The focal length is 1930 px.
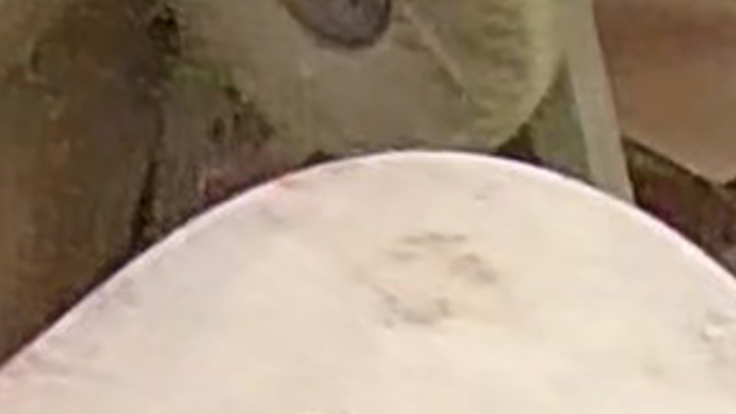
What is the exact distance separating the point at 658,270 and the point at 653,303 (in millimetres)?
14

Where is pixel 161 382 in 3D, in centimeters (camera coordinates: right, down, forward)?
(-5.2, 4.4, 48.5)

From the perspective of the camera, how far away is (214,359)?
1.609ft

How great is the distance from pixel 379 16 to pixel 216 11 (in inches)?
4.26

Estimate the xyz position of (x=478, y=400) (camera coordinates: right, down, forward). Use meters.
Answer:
(0.027, 0.048, 0.478)

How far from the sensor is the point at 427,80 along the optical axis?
3.526 ft

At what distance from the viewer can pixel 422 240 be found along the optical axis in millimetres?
523

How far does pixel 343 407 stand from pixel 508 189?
93 millimetres

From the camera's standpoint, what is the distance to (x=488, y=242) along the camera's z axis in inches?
20.55

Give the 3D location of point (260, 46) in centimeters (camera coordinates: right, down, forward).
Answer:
(-6.2, -9.2, 111.8)

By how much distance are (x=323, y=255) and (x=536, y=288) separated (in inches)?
2.30

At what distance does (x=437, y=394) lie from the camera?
1.577ft

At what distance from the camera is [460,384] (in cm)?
48.2

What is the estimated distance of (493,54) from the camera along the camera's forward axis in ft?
3.392

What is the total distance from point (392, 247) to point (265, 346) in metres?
0.050

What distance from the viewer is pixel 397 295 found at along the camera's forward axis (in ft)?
1.663

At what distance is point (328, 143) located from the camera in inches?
44.47
